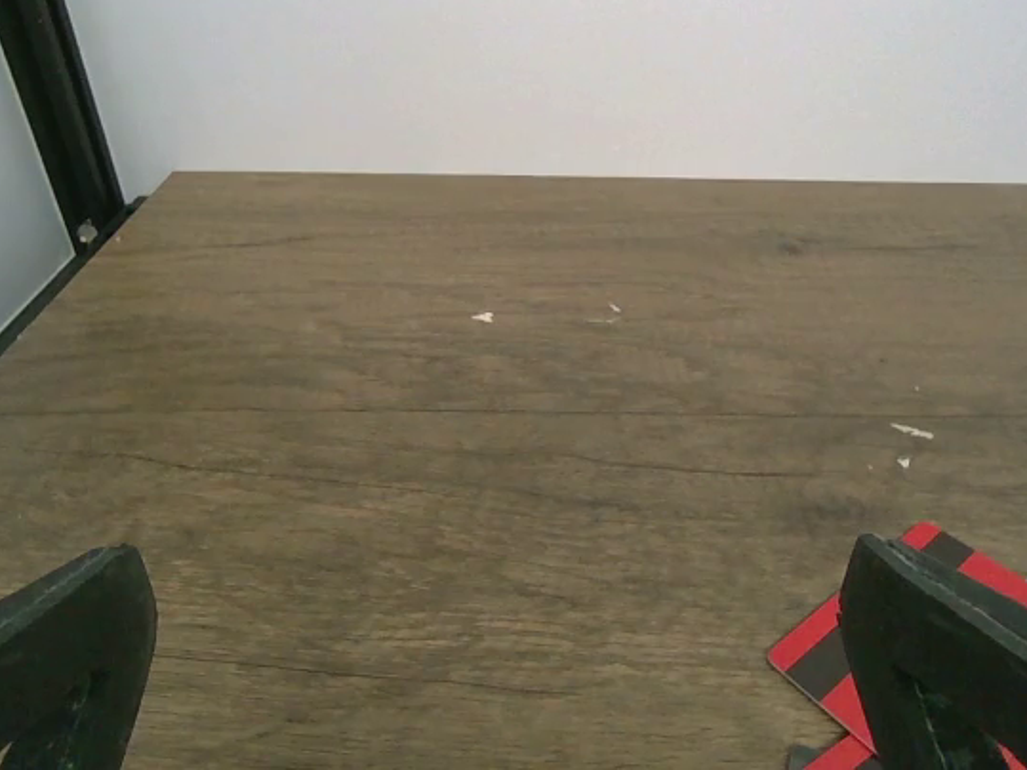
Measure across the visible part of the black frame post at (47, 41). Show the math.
Physical span ≈ 3.8 cm
Endpoints: (6, 56), (72, 33)
Span in pixels = √((72 - 6)² + (56 - 33)²) = 70 px
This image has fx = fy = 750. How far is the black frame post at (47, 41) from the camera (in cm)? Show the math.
Depth = focal length · physical span / span in pixels = 750 · 3.8 / 70 = 40.7 cm
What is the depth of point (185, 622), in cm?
22.1
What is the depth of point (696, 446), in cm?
28.2
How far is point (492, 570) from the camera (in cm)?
23.7
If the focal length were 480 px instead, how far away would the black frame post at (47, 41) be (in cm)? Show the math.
Depth = focal length · physical span / span in pixels = 480 · 3.8 / 70 = 26.1 cm
